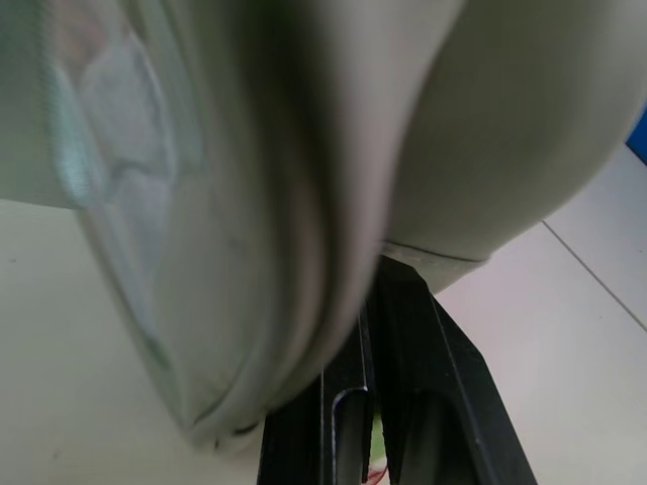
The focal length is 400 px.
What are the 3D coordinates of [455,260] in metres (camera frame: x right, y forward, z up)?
(0.034, 0.099, -0.005)

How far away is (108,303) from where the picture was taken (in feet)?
0.431

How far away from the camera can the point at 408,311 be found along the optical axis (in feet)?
0.220

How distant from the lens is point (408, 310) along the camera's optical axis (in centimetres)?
6.7

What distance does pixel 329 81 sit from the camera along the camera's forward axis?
70mm

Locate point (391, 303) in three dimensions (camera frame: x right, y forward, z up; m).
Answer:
(0.012, 0.068, -0.011)

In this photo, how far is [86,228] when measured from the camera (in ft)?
0.449

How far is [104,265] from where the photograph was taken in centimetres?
13.5

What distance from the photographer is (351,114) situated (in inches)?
3.04

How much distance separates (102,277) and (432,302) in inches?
4.46

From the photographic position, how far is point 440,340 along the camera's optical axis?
0.064m

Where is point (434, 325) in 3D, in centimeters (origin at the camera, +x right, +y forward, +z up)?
(1.9, 6.5, -1.4)

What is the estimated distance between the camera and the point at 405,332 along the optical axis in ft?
0.209
